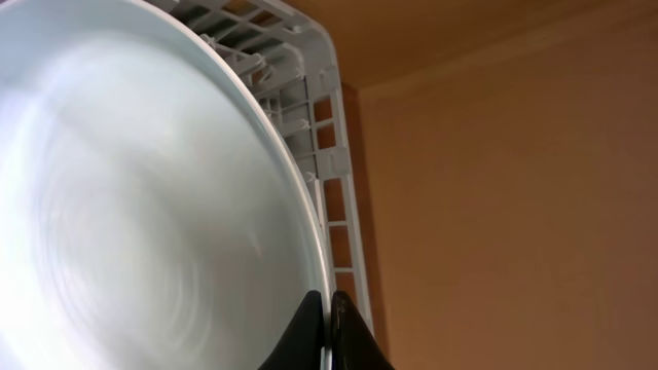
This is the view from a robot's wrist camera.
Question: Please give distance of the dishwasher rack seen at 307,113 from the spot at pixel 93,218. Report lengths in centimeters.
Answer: Around 27.1 cm

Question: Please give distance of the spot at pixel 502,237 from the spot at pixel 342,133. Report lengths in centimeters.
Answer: Around 25.9 cm

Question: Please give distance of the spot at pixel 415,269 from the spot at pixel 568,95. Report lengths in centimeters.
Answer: Around 30.2 cm

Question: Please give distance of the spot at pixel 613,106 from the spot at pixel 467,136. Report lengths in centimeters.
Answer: Around 16.0 cm

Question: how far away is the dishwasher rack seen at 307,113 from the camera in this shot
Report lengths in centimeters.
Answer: Around 38.3 cm

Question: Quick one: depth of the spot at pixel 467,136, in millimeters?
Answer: Around 466 mm

